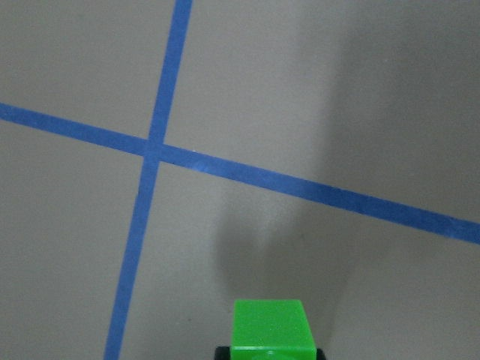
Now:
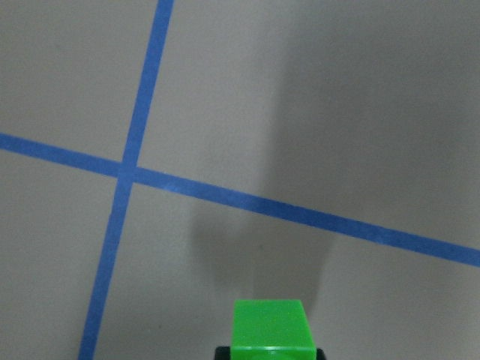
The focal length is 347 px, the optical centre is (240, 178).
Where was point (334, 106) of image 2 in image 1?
[394, 68]
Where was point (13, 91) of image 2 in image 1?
[38, 65]
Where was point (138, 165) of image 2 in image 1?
[165, 142]
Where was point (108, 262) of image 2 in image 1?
[135, 247]
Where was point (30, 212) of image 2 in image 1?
[57, 192]
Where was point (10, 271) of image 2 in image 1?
[39, 253]
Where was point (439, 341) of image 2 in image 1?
out of view
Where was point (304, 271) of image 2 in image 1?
[353, 267]
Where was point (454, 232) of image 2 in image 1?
out of view
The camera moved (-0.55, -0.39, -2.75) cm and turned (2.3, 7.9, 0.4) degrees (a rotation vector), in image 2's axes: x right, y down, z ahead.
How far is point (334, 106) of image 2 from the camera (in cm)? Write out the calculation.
Same point in image 1: (394, 68)
Lens distortion: small
With the camera's turn undone = (394, 68) rotated by (-2.3, -7.9, -0.4) degrees = (338, 87)
Shift in y = 87 - 106 = -19 px
Pixels from centre = 87 - 178 = -91 px
Depth = (focal length × move down - pixels from centre × move ahead) / shift = (347 × (-0.39) - (-91) × (-2.75)) / (-19) = (-135.33 - 250.25) / (-19) = -385.58 / (-19) = 20.3 cm
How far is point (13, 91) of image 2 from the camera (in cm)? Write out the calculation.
Same point in image 1: (38, 65)
Lens distortion: small
With the camera's turn undone = (38, 65) rotated by (-2.3, -7.9, -0.4) degrees = (-30, 72)
Shift in x = -30 - 13 = -43 px
Pixels from centre = -30 - 240 = -270 px
Depth = (focal length × move right - pixels from centre × move ahead) / shift = (347 × (-0.55) - (-270) × (-2.75)) / (-43) = (-190.85 - 742.5) / (-43) = -933.35 / (-43) = 21.7 cm
